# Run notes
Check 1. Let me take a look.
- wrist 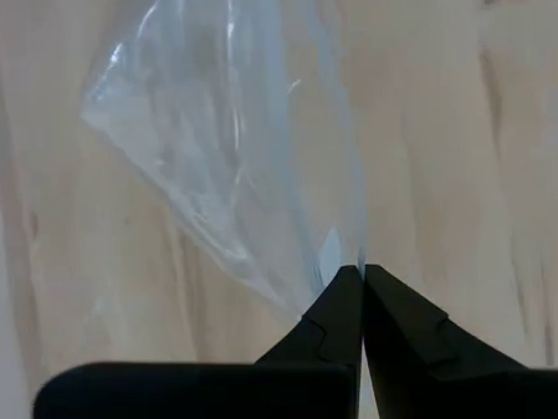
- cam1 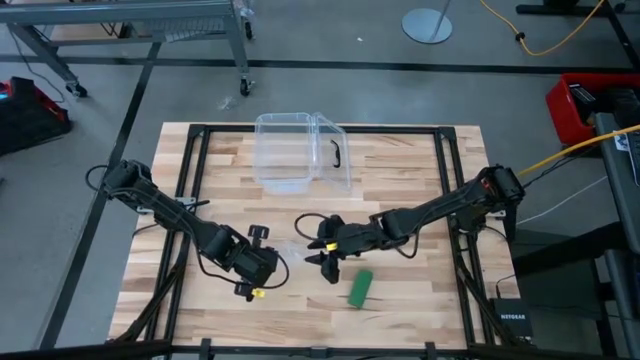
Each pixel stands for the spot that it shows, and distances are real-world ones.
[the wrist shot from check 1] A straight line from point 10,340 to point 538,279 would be 29 centimeters long.
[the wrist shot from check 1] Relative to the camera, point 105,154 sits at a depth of 23 centimeters.
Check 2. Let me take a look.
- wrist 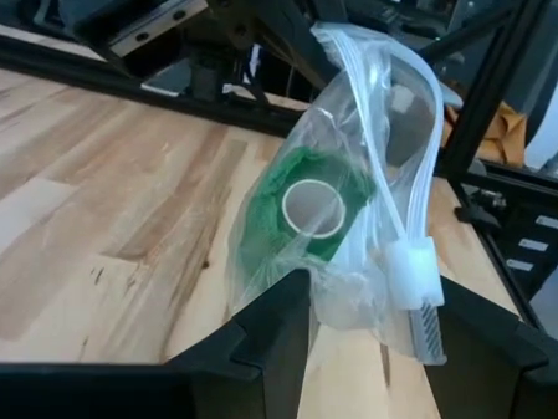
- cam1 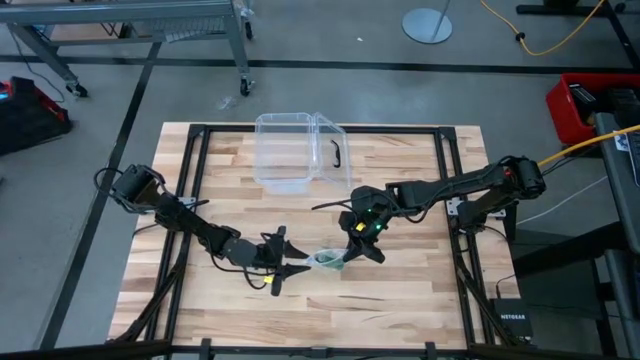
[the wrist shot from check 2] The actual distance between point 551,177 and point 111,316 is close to 65 centimeters.
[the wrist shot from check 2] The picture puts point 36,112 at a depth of 47 centimeters.
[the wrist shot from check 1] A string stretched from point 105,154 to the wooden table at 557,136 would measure 24 centimeters.
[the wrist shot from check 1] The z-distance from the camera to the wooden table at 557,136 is 18 centimeters.
